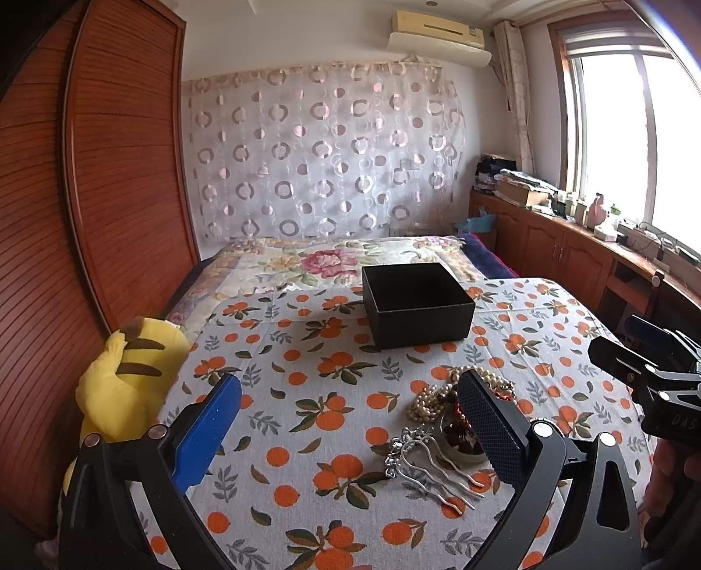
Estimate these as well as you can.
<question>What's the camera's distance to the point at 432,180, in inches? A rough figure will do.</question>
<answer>80 inches</answer>
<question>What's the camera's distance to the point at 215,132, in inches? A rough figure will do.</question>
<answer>66 inches</answer>
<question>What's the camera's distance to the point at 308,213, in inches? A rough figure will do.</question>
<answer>83 inches</answer>
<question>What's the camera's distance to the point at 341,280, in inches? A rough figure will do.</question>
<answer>43 inches</answer>
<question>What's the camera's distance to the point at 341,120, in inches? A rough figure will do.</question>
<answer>70 inches</answer>
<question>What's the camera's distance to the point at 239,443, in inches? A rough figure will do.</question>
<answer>9 inches</answer>
